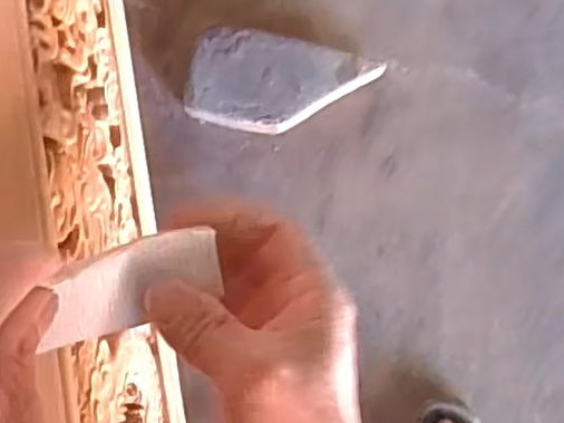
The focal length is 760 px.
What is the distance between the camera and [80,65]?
447mm

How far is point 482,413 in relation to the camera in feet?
3.823

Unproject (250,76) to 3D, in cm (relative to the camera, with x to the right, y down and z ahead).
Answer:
(-4.9, -20.6, 114.7)

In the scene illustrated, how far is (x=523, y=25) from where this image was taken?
126.0cm

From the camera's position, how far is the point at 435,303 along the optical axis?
1194 millimetres

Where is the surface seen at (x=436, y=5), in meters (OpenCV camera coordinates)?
(0.249, -0.332, 1.216)

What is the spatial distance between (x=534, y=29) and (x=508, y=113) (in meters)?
0.181

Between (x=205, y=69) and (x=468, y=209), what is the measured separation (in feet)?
1.558

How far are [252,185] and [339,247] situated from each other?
16.9cm

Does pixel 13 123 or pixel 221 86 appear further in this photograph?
pixel 221 86

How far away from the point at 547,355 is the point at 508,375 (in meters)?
0.065

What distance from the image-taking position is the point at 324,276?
1.117 feet

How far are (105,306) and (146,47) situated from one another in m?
0.921

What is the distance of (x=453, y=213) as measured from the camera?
1.229 metres

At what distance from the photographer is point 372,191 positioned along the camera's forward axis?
3.981ft

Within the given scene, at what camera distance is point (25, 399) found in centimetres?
26.0

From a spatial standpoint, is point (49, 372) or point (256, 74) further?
point (256, 74)

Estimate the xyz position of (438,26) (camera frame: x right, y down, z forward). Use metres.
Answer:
(0.252, -0.298, 1.218)

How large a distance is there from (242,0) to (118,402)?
901 millimetres

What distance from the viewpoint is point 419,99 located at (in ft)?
3.885

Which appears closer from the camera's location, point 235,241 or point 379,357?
point 235,241
